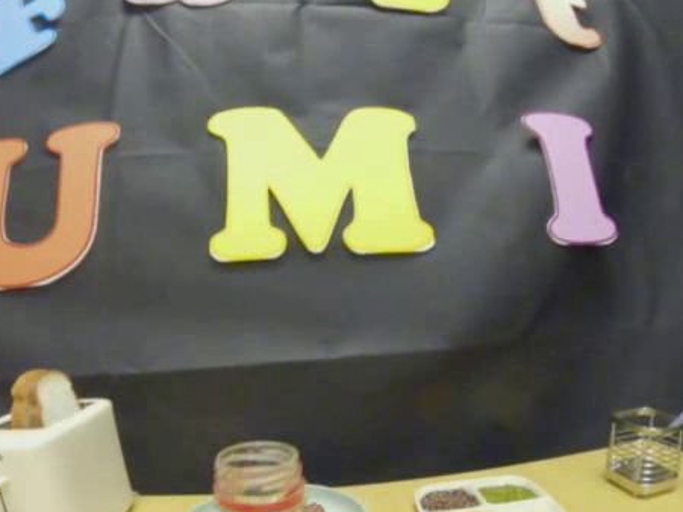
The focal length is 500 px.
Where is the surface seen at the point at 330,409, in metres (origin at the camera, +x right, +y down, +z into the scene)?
(-0.015, 0.248, 0.670)

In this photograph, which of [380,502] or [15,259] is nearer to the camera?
[380,502]

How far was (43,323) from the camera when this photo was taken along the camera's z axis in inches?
25.32

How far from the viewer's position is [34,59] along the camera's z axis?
776 mm

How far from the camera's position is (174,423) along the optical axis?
24.78 inches

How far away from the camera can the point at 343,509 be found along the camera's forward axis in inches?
18.43

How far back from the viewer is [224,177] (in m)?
0.756

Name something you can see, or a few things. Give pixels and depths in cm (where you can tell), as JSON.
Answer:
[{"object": "white toaster", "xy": [43, 483], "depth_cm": 33.9}, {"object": "white divided dish", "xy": [492, 506], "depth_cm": 46.3}, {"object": "wire holder", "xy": [647, 450]}]

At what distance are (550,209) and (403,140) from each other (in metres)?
0.290

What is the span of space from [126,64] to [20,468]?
78.9 centimetres

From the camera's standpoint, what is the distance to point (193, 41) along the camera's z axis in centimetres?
83.6

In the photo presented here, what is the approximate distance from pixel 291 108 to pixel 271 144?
95 millimetres

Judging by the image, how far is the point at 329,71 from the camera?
2.824ft

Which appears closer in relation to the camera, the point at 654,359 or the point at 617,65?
the point at 654,359

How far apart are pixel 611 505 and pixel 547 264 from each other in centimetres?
47.4

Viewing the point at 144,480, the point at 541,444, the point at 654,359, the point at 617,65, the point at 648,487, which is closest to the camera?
the point at 648,487

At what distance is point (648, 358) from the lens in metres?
0.813

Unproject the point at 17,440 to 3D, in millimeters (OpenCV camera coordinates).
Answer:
(-296, 172, 350)
